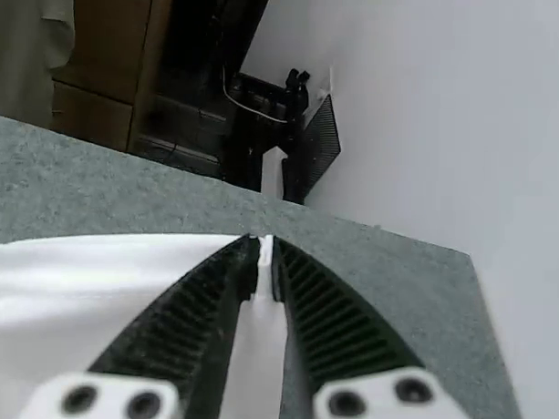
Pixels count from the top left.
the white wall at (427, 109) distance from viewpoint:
808 mm
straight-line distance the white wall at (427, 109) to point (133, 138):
857 mm
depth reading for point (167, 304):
101 mm
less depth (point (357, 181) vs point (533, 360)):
point (533, 360)
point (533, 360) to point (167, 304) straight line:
556 mm
